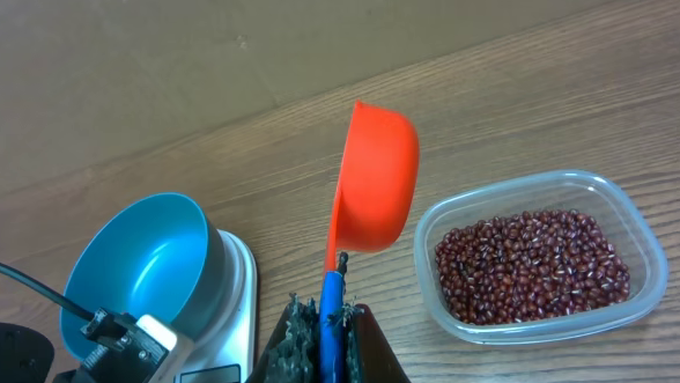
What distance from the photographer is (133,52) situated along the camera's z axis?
50.3 cm

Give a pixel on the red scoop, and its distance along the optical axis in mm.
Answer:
[375,177], 127 mm

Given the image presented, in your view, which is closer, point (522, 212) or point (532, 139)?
point (522, 212)

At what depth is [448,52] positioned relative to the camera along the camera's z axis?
520 millimetres

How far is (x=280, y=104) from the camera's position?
0.58m

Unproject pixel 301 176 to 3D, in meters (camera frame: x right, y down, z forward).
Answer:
(-0.050, -0.020, 0.489)

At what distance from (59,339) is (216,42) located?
1.425ft

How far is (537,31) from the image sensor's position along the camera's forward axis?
1.594 feet

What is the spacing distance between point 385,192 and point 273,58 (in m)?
0.45

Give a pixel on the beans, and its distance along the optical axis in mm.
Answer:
(527, 263), 290 mm

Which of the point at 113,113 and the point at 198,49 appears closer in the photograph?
the point at 198,49

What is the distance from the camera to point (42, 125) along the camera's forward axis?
59.8cm

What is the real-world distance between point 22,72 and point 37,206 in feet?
0.87

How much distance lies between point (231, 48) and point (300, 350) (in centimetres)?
50.9

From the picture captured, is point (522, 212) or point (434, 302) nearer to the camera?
point (434, 302)

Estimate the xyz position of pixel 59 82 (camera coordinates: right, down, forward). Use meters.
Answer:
(-0.404, -0.157, 0.535)

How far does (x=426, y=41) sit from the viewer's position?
0.51m

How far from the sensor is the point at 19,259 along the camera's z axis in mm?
602

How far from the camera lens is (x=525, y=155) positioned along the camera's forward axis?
395 millimetres
